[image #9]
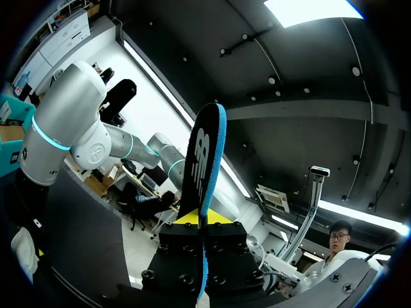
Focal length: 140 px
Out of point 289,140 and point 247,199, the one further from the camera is point 247,199.
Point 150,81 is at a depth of 2.76 metres.
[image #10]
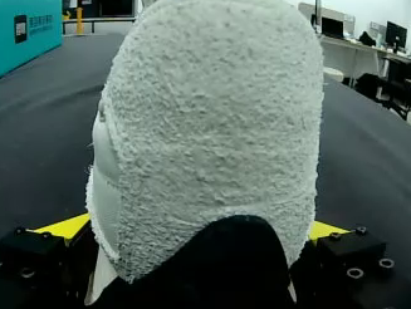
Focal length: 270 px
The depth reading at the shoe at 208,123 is 0.06 metres.
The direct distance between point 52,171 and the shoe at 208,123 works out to 0.16 metres.
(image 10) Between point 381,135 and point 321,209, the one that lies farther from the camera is point 381,135.
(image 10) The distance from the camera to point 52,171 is 0.17 metres.
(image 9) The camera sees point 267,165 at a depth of 3.71 metres.
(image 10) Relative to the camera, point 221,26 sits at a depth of 0.05 metres.
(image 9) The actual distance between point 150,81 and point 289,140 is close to 3.51 metres.
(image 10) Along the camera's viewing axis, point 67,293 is 0.07 metres out.
